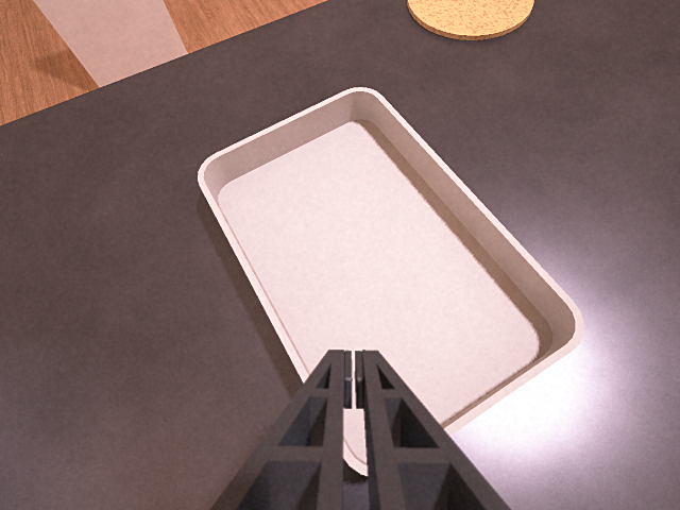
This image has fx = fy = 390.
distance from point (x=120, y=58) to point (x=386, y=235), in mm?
about 1670 mm

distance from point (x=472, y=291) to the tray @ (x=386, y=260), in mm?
about 51 mm

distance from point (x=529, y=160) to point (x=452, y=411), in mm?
about 168 mm

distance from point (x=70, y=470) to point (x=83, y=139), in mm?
about 224 mm

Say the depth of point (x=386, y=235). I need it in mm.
about 235 mm

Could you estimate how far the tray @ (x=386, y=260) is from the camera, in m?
about 0.228 m

